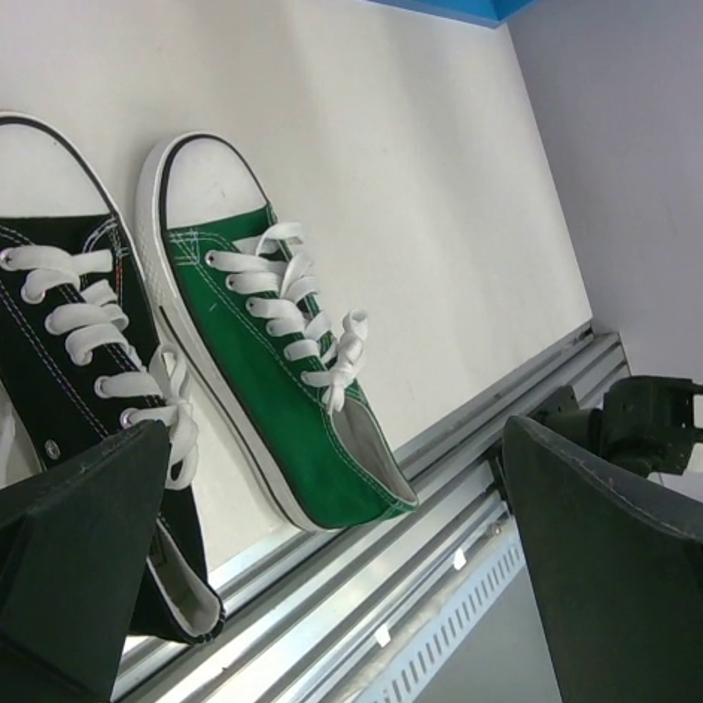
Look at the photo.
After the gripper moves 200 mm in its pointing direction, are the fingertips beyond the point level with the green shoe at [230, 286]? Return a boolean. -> true
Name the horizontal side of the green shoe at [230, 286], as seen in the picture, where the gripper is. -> right
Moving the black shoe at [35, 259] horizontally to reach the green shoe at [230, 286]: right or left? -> right
